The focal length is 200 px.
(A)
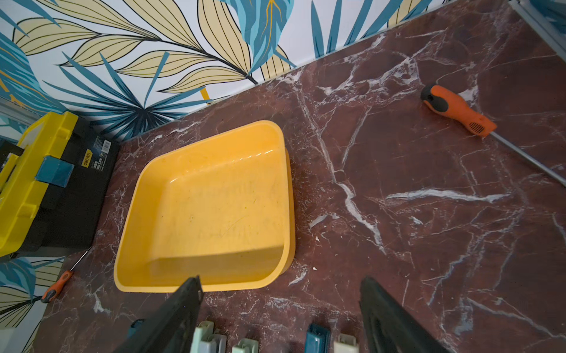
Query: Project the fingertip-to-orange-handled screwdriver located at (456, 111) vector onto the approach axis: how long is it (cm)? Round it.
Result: 23 centimeters
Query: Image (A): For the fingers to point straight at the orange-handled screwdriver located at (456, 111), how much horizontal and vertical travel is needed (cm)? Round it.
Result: Right 25 centimeters / up 4 centimeters
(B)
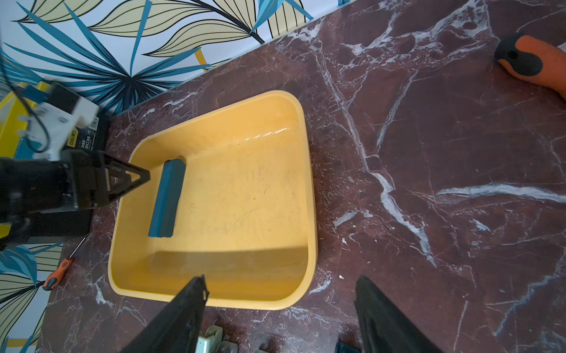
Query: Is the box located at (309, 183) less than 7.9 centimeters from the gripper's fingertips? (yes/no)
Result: No
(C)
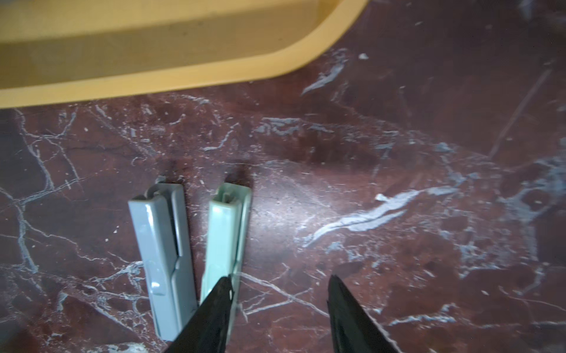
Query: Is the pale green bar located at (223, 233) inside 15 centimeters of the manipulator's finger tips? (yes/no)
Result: Yes
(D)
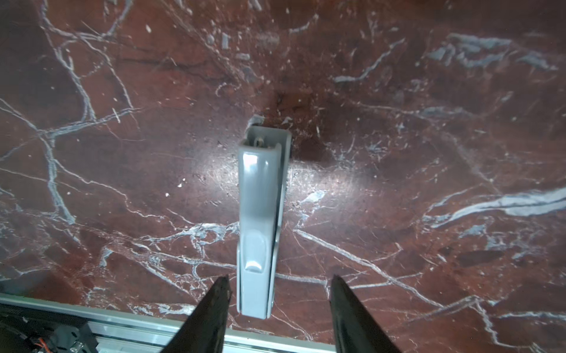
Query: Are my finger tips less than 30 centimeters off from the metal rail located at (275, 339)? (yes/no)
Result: Yes
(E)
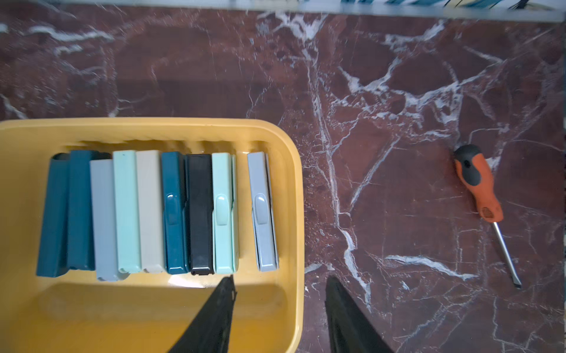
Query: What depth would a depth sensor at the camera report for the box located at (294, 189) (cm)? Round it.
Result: 22 centimeters
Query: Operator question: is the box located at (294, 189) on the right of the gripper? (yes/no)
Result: Yes
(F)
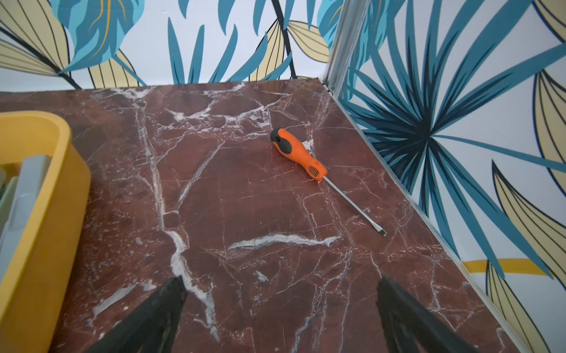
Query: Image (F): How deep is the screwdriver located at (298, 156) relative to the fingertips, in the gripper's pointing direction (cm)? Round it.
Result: 20 centimeters
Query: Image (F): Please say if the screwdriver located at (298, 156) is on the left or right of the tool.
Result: Right
